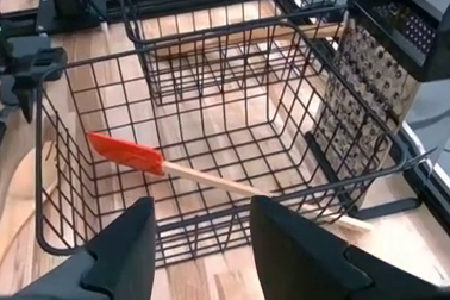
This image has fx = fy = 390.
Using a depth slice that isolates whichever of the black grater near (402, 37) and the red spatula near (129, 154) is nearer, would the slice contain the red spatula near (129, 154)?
No

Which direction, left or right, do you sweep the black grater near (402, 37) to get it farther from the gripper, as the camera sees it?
Right

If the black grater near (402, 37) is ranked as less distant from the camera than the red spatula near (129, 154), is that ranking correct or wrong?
Correct

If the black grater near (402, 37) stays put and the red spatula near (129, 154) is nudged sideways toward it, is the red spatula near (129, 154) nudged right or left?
Right

